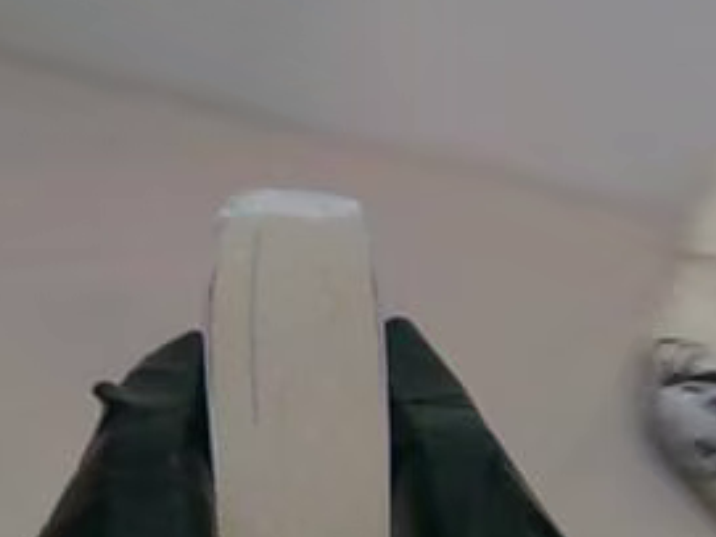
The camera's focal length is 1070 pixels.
- quick check: the surface at x=75, y=249 or the surface at x=331, y=413 closer to cam? Return JSON.
- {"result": "surface at x=331, y=413"}
- Based on this photo, what's the distance between the surface at x=466, y=506 and the surface at x=416, y=369? Answer in cm. Return JSON.
- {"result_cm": 1.8}
- Checking: how far is the surface at x=392, y=355 from my camera right now? Answer in cm. Return JSON.
- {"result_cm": 9.1}
